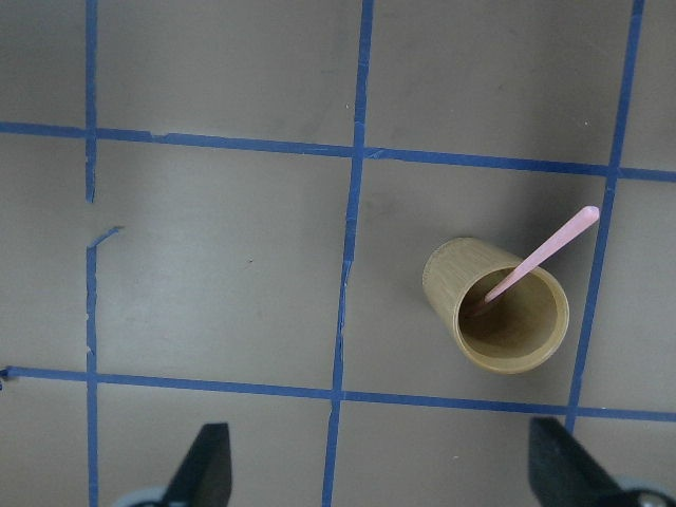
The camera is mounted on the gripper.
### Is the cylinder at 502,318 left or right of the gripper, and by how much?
13.1 centimeters to the right

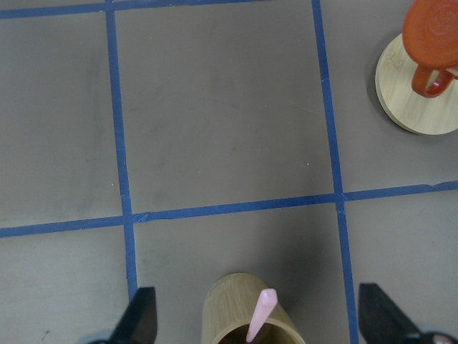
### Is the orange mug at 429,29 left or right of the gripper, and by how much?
13.6 centimeters to the right

